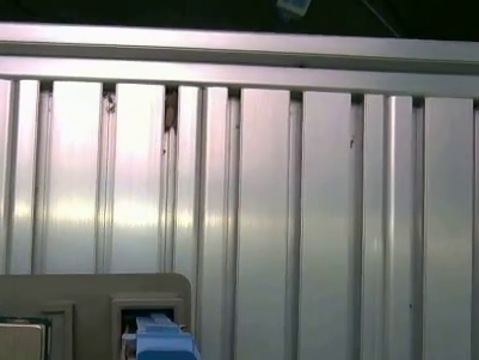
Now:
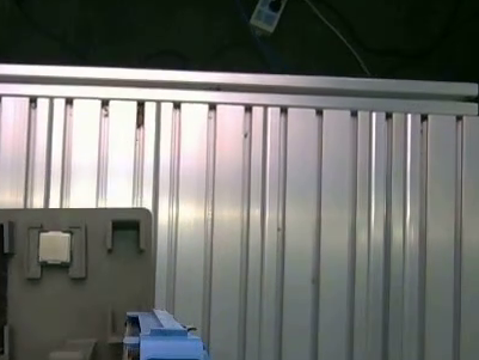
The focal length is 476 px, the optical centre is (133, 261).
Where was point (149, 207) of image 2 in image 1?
[188, 268]
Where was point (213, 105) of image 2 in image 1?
[296, 93]
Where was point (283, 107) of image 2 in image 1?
[418, 95]
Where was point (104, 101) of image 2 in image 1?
[107, 84]
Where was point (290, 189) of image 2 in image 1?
[432, 239]
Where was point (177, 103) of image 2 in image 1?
[234, 88]
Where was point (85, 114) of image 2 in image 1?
[74, 106]
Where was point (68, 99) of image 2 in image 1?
[45, 82]
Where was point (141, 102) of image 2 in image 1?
[172, 86]
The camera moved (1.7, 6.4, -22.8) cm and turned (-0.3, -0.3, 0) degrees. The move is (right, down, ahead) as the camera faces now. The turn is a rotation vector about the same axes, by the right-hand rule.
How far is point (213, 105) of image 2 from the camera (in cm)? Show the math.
Same point in image 1: (296, 93)
Lens distortion: small
Without the rotation = (296, 93) rotated by (0.3, 0.3, 0) degrees = (299, 90)
Parallax in x = 299 - 213 = 86 px
Pixels from centre = 299 - 133 = 166 px
Depth = (focal length * move right - pixels from centre * move ahead) / parallax = (476 * 1.7 - 166 * (-22.8)) / 86 = (809.2 - (-3784.8)) / 86 = 4594 / 86 = 53.4 cm
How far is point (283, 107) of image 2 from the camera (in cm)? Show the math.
Same point in image 1: (418, 95)
Lens distortion: small
Without the rotation = (418, 95) rotated by (0.3, 0.3, 0) degrees = (422, 92)
Parallax in x = 422 - 283 = 139 px
Pixels from centre = 422 - 133 = 289 px
Depth = (focal length * move right - pixels from centre * move ahead) / parallax = (476 * 1.7 - 289 * (-22.8)) / 139 = (809.2 - (-6589.2)) / 139 = 7398.4 / 139 = 53.2 cm
